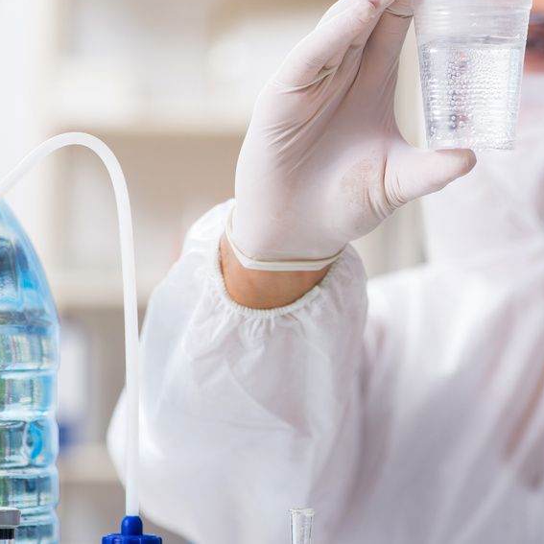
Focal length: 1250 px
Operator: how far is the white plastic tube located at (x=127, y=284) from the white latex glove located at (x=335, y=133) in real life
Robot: 13.7 cm
